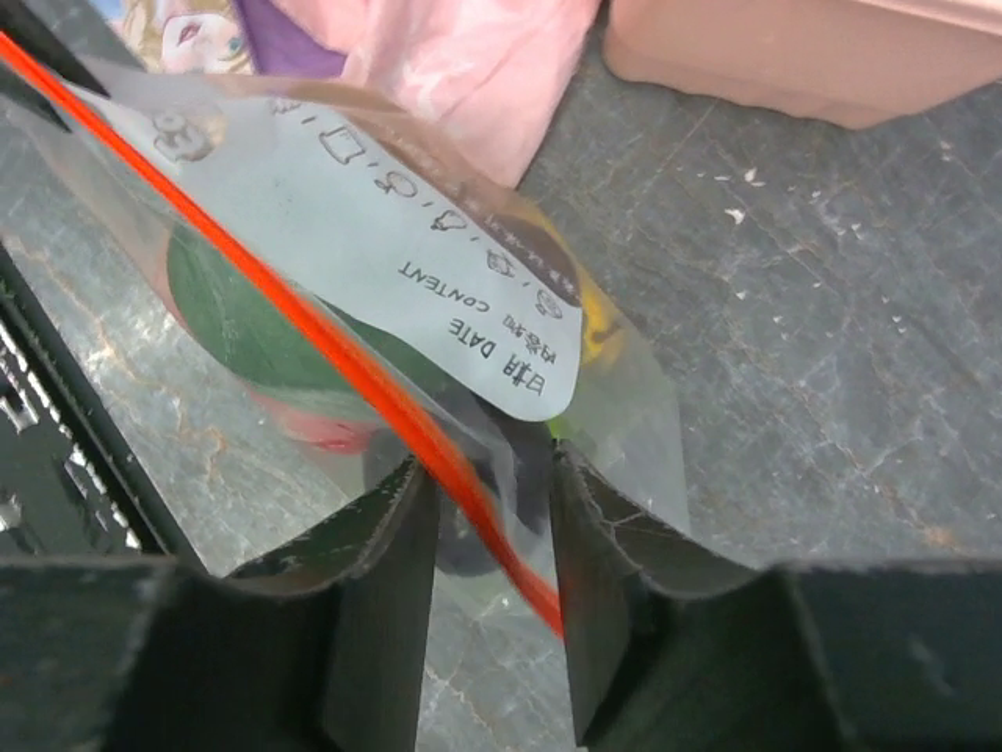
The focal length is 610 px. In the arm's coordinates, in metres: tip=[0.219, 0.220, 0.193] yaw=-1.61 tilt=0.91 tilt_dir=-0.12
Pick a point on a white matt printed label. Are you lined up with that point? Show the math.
White matt printed label: at (324, 204)
Spot straight below the gripper: (458, 415)
Error right in the image ≈ -0.040 m
Error up in the image ≈ 0.057 m
Image right, in the arm's axes = (cos(yaw), sin(yaw)) = (cos(-1.61), sin(-1.61)) = (-0.039, -0.999)
Image up, in the arm's axes = (-sin(yaw), cos(yaw)) = (0.999, -0.039)
Move = error right · image right + error up · image up = -0.040 · (-0.039, -0.999) + 0.057 · (0.999, -0.039) = (0.059, 0.038) m
Target = tip + move = (0.219, 0.220) + (0.059, 0.038) = (0.278, 0.258) m
Distance to move = √(0.059² + 0.038²) = 0.070 m
Lined up (within 0.02 m)? 0.070 ≥ 0.02, so no
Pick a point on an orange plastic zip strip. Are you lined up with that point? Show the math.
Orange plastic zip strip: at (36, 74)
Spot straight below the gripper: (458, 415)
Error right in the image ≈ -0.088 m
Error up in the image ≈ 0.073 m
Image right, in the arm's axes = (cos(yaw), sin(yaw)) = (cos(-1.61), sin(-1.61)) = (-0.039, -0.999)
Image up, in the arm's axes = (-sin(yaw), cos(yaw)) = (0.999, -0.039)
Move = error right · image right + error up · image up = -0.088 · (-0.039, -0.999) + 0.073 · (0.999, -0.039) = (0.076, 0.085) m
Target = tip + move = (0.219, 0.220) + (0.076, 0.085) = (0.295, 0.305) m
Distance to move = √(0.076² + 0.085²) = 0.114 m
Lined up (within 0.02 m)? 0.114 ≥ 0.02, so no
